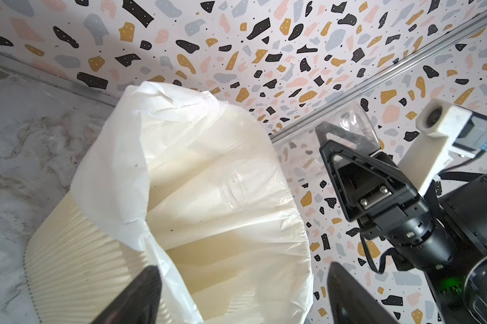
The Euclidean distance from the gripper fingertips to the ribbed cream bin at (80, 267) is 6.5 in.
Along the tool axis, the white bag at (230, 253) sits beyond the tool tip by 6.9 in.
To bring the tool in line with the white bag at (230, 253), nudge it left.
